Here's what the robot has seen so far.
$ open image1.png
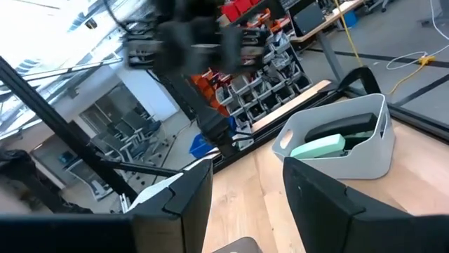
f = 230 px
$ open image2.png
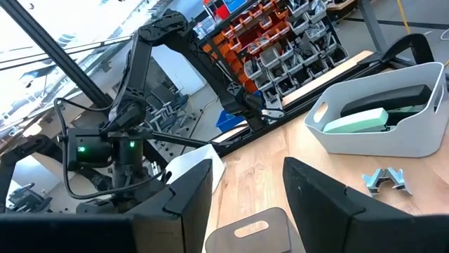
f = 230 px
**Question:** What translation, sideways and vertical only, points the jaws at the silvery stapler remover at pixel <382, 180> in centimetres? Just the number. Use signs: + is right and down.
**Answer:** +21.7, +13.0

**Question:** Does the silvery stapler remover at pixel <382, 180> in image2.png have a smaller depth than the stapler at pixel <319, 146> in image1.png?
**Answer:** yes

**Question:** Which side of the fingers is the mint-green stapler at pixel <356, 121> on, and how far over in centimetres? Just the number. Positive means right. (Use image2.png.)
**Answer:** +22.2

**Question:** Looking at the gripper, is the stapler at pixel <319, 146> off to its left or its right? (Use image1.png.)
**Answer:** right

